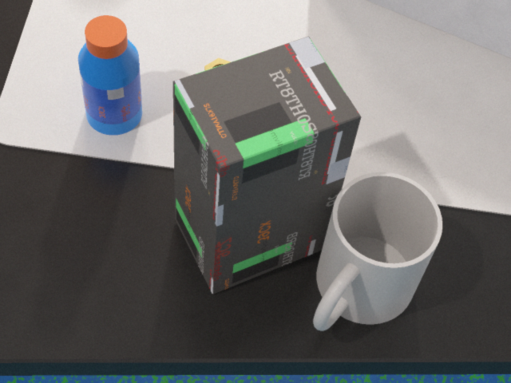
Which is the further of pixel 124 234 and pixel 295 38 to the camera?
pixel 295 38

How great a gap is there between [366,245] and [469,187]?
0.335ft

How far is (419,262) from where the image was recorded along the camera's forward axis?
607 millimetres

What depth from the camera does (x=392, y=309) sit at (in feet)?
2.174

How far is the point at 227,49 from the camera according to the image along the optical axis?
2.628ft

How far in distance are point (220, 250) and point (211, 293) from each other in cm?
6.3

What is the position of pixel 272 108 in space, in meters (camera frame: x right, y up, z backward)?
(0.010, 0.050, -0.563)

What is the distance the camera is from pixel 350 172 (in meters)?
0.743

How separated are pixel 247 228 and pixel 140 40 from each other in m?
0.255

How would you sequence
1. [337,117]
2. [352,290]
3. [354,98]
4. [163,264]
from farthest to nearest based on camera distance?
[354,98], [163,264], [352,290], [337,117]

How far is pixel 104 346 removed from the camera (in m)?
0.655

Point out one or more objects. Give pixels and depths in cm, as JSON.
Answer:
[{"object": "box", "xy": [259, 160], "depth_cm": 55.2}]

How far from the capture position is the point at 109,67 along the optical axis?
0.684 m

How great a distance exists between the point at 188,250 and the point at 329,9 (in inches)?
10.62

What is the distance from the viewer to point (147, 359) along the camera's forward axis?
2.142 ft

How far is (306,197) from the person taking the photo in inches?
24.41

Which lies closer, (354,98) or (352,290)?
(352,290)

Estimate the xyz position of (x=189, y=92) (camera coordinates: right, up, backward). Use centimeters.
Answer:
(-3.9, 5.9, -56.4)
